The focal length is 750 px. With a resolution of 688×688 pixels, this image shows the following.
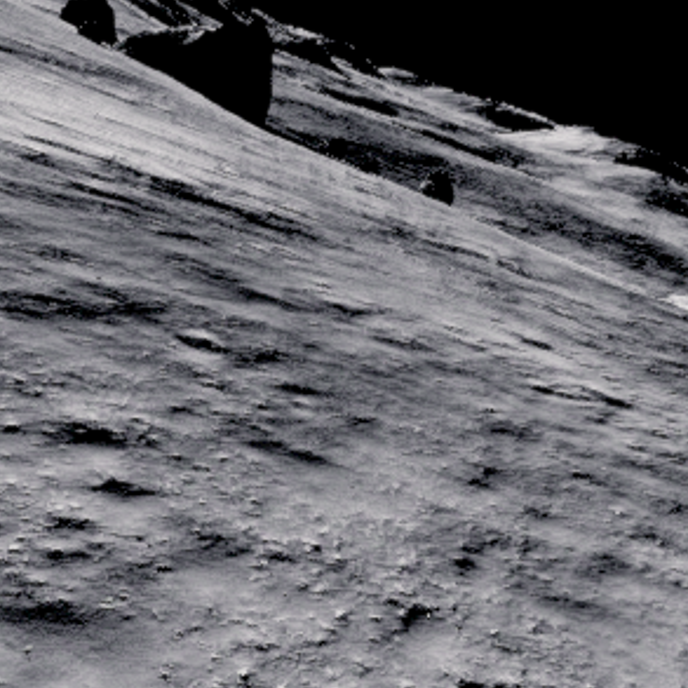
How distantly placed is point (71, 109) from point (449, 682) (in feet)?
79.9

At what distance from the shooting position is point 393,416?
12224mm

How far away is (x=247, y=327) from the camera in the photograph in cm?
1359

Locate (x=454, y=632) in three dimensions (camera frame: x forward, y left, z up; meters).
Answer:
(7.79, -1.18, -2.98)

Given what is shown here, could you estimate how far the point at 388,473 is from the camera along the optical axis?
10433 mm

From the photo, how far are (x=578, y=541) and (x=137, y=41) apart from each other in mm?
55675

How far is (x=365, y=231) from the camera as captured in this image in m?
25.1

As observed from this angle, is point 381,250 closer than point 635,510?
No

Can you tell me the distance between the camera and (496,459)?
476 inches

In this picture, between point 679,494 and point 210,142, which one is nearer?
point 679,494

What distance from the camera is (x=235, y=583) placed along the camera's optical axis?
24.3ft

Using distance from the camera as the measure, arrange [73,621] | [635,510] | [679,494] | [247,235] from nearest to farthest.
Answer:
[73,621] < [635,510] < [679,494] < [247,235]

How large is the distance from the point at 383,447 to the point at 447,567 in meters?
2.60

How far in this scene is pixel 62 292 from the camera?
1223 centimetres

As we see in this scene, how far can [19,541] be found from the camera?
702 centimetres

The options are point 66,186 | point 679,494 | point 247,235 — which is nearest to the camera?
point 679,494

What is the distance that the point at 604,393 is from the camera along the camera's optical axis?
17.7 meters

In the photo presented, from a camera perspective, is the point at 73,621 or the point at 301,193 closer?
the point at 73,621

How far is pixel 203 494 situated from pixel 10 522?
6.57 feet

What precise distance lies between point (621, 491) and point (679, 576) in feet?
7.30

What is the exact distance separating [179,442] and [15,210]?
7.98 metres

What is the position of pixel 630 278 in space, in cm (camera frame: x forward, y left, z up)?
(7267, -2895, 662)

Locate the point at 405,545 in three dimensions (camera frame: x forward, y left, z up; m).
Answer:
(8.94, -0.77, -2.38)
